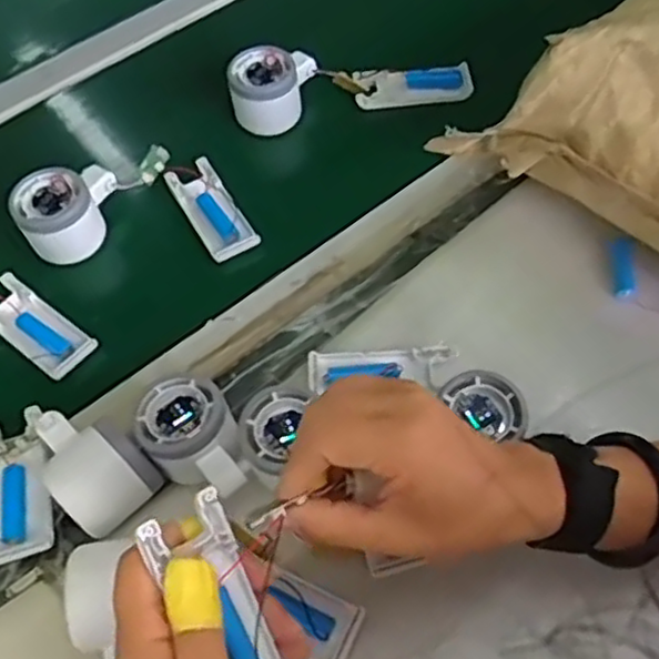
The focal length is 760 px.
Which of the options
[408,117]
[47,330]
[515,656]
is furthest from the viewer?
[408,117]

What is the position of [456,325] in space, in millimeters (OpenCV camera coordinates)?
(96, -3, 567)

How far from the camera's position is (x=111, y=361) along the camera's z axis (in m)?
0.575

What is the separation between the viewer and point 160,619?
321 millimetres

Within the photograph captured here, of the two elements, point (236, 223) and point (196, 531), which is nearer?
point (196, 531)

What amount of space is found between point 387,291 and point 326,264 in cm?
5.4

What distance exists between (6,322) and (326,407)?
1.100 ft

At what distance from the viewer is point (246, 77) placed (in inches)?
25.44

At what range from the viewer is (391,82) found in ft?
2.245

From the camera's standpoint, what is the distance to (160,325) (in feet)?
1.922

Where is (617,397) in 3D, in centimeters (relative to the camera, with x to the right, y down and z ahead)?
(21.1, 5.0, 54.5)

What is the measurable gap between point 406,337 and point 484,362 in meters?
0.062

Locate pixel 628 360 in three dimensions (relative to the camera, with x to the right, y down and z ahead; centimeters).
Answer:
(22.0, 2.3, 54.8)

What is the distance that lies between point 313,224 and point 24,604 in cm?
42.2

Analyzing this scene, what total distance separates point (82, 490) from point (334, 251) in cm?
25.6

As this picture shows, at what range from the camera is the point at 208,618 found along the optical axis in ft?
1.052

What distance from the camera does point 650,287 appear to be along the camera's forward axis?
1.794 feet

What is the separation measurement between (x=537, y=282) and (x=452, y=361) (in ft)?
0.330

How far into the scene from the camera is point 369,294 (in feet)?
1.863

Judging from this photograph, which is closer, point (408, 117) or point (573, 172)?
point (573, 172)

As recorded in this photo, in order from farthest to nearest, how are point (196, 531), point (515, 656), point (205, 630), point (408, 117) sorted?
point (408, 117) → point (515, 656) → point (196, 531) → point (205, 630)

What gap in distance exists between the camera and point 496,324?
56.7 centimetres

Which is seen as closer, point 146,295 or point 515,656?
point 515,656
